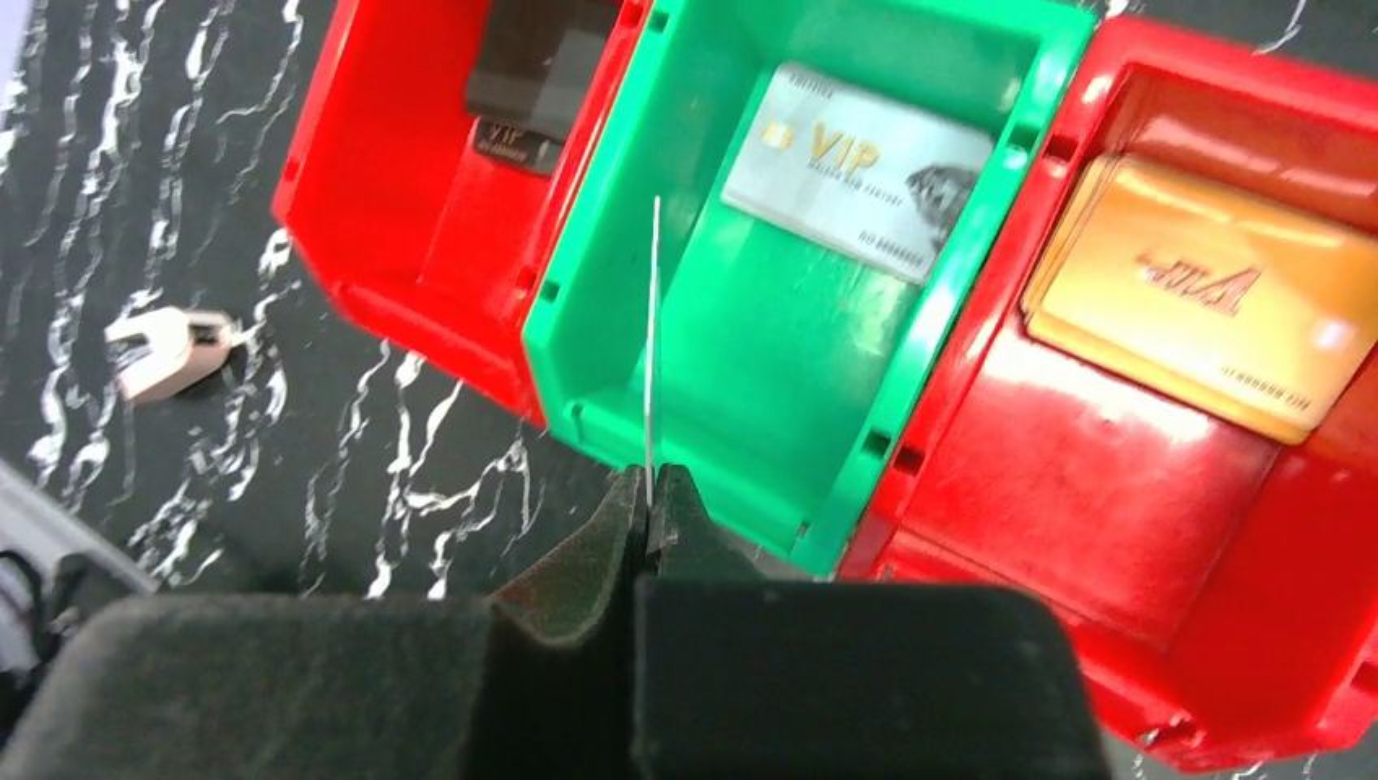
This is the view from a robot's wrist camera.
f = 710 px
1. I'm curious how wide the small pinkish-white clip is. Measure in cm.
4.1 cm
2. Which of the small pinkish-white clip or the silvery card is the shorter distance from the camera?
The silvery card
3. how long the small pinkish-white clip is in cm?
7.0 cm
